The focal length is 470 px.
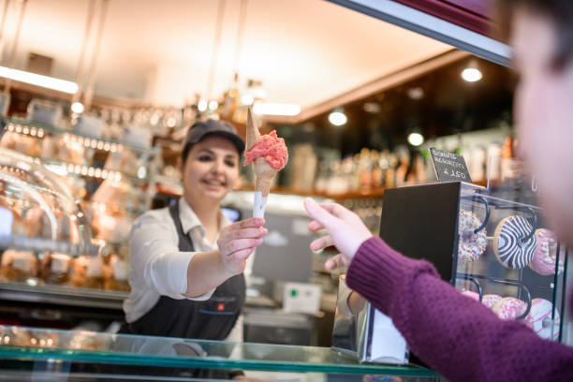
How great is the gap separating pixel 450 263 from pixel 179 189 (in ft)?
9.32

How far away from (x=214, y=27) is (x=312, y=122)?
2.03 metres

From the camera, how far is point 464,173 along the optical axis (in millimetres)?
1328

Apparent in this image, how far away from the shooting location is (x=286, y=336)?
377 cm

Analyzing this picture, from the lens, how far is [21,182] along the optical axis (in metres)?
1.25

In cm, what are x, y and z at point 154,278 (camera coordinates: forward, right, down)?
(152, -42, 28)

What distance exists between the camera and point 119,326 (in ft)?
7.29

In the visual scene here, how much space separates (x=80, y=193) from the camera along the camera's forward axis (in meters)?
3.04

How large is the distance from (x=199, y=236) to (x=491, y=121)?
3.37m

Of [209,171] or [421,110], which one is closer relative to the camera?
[209,171]

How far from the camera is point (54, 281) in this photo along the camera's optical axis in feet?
9.57

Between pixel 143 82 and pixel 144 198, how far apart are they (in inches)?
123

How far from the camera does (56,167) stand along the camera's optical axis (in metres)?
2.95

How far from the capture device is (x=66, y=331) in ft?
3.19

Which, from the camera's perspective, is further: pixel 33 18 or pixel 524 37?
pixel 33 18

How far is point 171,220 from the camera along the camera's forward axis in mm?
1943

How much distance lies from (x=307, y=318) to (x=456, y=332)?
10.5 ft

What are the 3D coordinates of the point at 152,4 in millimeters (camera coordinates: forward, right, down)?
(3875, -1099, -1528)

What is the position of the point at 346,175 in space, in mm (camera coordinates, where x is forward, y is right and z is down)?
(5832, 743, -190)

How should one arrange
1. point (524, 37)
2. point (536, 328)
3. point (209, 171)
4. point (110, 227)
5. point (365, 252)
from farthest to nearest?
point (110, 227)
point (209, 171)
point (536, 328)
point (365, 252)
point (524, 37)

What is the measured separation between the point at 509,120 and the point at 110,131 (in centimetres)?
333

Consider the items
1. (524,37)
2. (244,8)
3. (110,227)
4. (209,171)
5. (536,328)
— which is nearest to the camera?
(524,37)

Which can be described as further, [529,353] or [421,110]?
[421,110]
